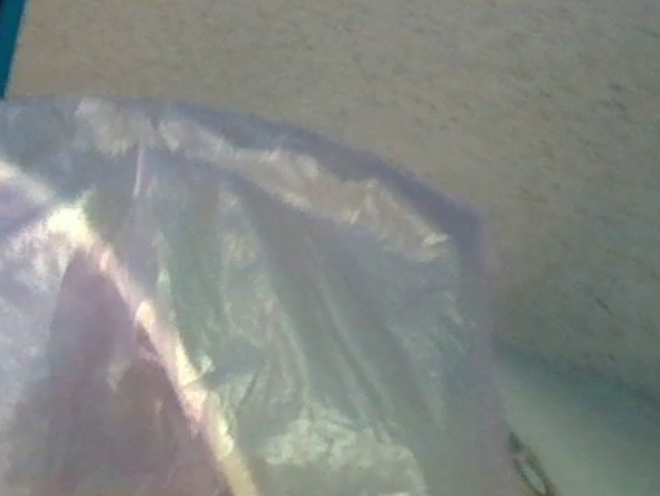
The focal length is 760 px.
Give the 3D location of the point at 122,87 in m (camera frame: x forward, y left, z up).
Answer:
(0.627, 0.167, 0.129)

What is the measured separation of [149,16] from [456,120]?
317 millimetres

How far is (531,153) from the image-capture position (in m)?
0.386

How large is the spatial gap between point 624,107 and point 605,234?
0.063 m

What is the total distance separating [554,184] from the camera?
1.226 feet

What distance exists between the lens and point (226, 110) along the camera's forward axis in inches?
21.26

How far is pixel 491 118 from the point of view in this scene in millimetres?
405

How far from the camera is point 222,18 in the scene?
563mm

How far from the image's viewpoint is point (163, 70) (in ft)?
1.955

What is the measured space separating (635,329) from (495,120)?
13.5 centimetres

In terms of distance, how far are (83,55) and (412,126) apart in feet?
1.193

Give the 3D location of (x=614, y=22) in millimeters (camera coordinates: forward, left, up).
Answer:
(370, -141, 112)

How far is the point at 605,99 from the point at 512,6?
81mm

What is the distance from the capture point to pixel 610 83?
36.5 centimetres

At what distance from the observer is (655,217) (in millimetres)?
339

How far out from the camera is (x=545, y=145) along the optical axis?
0.381 m

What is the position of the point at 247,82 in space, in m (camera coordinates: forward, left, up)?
(0.532, 0.056, 0.114)
